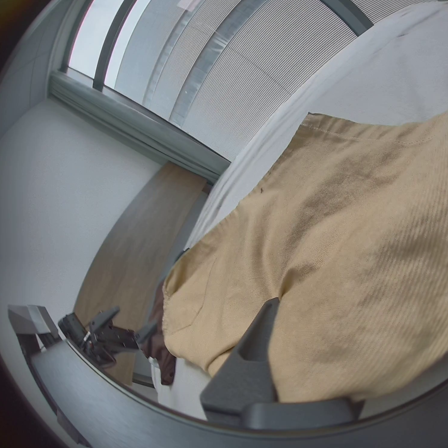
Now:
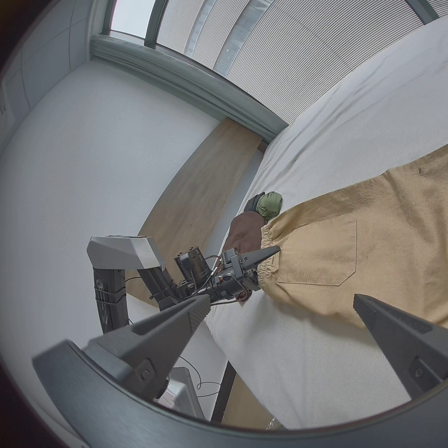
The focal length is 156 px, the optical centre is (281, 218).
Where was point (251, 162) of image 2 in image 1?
[195, 207]
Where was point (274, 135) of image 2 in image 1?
[218, 175]
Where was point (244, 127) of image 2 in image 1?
[187, 169]
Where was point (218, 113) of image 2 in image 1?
[159, 156]
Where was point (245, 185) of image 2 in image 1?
[185, 234]
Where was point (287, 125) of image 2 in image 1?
[229, 164]
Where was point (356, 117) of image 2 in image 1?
[274, 144]
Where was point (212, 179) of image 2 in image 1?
[150, 231]
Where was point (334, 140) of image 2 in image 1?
[250, 177]
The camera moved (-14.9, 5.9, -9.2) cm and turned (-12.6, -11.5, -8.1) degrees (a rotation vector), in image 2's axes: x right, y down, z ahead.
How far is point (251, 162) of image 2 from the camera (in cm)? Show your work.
Same point in image 1: (195, 207)
Lens distortion: too large to triangulate
Depth ≈ 124.2 cm
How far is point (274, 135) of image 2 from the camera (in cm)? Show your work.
Same point in image 1: (218, 175)
Lens distortion: too large to triangulate
Depth ≈ 129.7 cm
